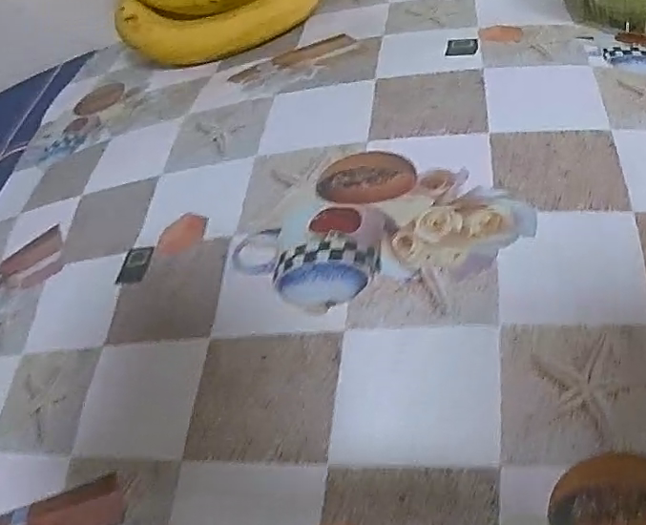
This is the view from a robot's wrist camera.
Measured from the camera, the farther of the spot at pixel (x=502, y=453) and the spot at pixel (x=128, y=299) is the spot at pixel (x=128, y=299).
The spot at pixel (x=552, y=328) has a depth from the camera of 0.226 m.
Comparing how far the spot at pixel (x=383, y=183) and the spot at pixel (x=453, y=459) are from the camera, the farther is the spot at pixel (x=383, y=183).
